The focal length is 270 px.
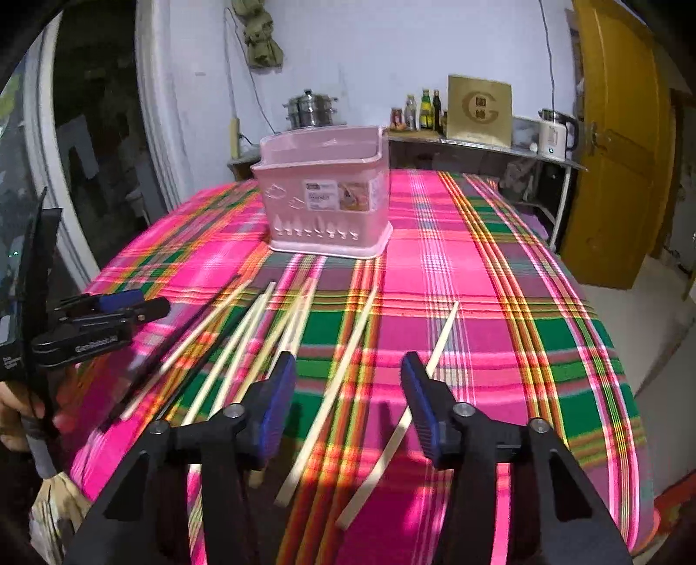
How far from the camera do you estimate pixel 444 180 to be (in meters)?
0.522

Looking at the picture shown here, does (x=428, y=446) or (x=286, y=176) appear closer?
(x=428, y=446)

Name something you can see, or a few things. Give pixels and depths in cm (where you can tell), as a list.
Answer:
- yellow door (618, 144)
- kettle (557, 135)
- steel pot (311, 109): 112.6 cm

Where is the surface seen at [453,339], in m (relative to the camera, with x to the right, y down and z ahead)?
(0.083, 0.037, 0.195)

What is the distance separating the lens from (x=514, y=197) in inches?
48.98

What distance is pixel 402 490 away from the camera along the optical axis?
0.115 m

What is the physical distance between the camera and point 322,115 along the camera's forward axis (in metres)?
1.163

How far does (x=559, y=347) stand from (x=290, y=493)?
22.5 centimetres

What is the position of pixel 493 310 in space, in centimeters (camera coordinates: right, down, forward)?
(13.0, 1.7, 21.2)

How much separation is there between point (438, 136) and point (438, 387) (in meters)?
1.245

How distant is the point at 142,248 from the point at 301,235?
0.364m

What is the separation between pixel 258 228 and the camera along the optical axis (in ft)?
1.285

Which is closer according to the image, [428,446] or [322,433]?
[428,446]

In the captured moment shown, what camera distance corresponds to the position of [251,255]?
32.5cm

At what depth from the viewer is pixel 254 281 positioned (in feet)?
0.913

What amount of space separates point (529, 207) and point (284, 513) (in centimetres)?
168.3

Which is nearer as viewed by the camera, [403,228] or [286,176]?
[286,176]

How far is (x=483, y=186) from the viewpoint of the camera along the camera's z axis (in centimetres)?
48.7
